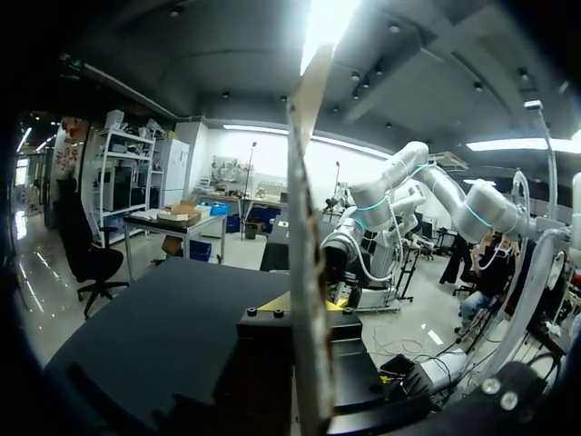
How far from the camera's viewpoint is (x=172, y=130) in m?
3.578

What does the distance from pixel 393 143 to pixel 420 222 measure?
227.2 centimetres

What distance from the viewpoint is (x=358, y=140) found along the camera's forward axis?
14.334 feet

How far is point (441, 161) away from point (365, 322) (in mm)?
3997

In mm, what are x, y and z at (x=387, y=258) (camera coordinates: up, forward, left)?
(-365, 1894, -956)

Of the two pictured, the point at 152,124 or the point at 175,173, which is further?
the point at 175,173

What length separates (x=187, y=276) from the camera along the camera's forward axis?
60.7 centimetres

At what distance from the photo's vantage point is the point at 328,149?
15.743ft

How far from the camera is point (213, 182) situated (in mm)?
4504

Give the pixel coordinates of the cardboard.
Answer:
(305, 272)

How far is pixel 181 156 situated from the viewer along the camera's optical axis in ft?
11.162

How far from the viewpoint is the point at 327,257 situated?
47.8 centimetres

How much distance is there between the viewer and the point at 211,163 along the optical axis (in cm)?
443.9

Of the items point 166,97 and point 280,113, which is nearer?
point 166,97

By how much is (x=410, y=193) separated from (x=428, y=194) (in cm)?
447.3

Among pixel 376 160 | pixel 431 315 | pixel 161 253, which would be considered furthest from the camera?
pixel 376 160

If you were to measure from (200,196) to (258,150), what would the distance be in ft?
6.122

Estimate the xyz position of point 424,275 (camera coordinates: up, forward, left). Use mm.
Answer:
(-958, 2941, -2359)
